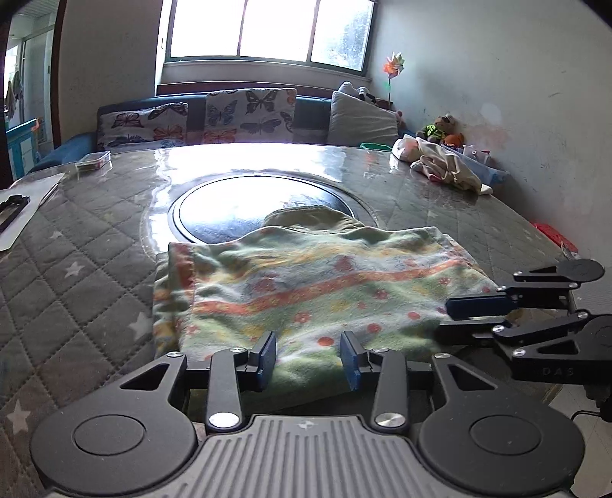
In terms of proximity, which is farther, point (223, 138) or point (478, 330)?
point (223, 138)

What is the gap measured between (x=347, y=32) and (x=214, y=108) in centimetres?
188.5

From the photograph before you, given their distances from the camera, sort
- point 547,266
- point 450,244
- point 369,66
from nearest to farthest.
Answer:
point 547,266 → point 450,244 → point 369,66

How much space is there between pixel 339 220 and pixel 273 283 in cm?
15.1

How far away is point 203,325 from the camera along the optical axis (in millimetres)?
165

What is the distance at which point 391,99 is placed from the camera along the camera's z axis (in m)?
2.29

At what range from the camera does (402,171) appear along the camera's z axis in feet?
1.99

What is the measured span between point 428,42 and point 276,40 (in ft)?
4.66

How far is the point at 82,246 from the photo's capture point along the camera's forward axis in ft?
0.79

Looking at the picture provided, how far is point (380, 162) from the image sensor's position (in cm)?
63.5

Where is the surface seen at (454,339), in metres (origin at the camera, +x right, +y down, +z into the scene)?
(0.103, 0.049, 0.177)

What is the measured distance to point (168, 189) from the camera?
0.37 m

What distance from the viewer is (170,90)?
1624 millimetres

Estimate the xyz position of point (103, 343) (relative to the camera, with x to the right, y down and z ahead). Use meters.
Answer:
(-0.146, 0.053, 0.161)

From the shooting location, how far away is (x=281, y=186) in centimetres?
41.9

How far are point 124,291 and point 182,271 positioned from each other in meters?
0.06

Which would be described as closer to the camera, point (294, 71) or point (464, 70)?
point (464, 70)

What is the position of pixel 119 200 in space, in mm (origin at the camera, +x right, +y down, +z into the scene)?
(-265, -97, 327)

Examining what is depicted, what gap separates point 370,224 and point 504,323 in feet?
0.76

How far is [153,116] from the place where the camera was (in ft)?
4.54

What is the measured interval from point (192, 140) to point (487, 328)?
1.90m

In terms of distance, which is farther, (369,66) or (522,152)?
(369,66)

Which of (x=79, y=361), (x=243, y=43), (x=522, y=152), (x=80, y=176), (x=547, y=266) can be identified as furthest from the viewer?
(x=243, y=43)
